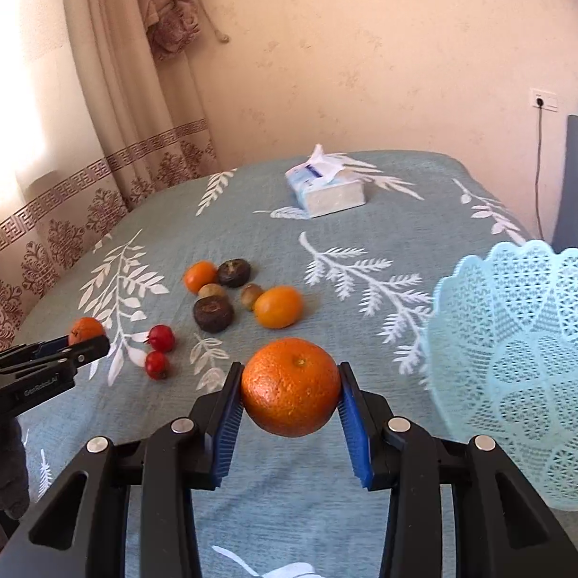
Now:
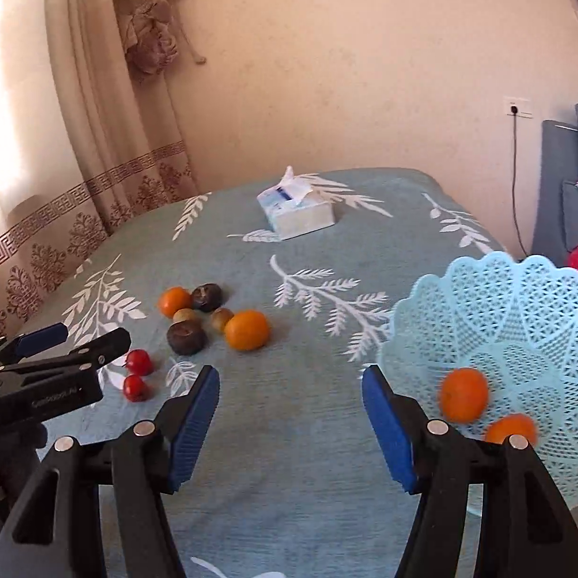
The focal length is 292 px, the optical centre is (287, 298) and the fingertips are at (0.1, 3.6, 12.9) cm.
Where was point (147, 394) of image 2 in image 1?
[170, 371]
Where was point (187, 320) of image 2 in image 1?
[214, 295]
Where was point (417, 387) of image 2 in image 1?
[457, 367]
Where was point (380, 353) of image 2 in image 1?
[418, 334]
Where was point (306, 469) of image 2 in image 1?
[340, 455]
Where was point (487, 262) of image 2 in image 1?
[528, 250]
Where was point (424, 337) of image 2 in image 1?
[465, 318]
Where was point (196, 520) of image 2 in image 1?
[220, 506]
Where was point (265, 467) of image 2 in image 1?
[296, 451]
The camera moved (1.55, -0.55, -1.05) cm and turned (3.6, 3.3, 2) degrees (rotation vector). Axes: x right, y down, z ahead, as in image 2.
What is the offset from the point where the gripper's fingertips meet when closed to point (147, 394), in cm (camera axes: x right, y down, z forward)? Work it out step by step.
Same point in image 1: (170, 371)
Lens distortion: too large to triangulate
Estimated depth ≈ 25.1 cm
Right of the camera ≈ -13.8 cm
Down from the camera ≈ 9.4 cm
Offset = (right, down, depth) − fingertips = (-13.8, 9.4, 25.1) − (0.1, 3.6, 12.9) = (-13.9, 5.8, 12.2) cm
Between the fingers? no
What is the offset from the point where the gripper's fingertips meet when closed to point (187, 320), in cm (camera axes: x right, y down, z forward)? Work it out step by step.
Same point in image 1: (214, 295)
Lens distortion: small
Corrected for the turn = (214, 295) rotated by (-3.6, -3.3, -2) degrees = (196, 316)
Parallax in x = 196 − 187 = 9 px, too small to triangulate
Estimated depth ≈ 29.8 cm
Right of the camera ≈ -10.7 cm
Down from the camera ≈ 2.3 cm
Offset = (right, down, depth) − fingertips = (-10.7, 2.3, 29.8) − (0.1, 3.6, 12.9) = (-10.8, -1.3, 16.9) cm
Between the fingers? no
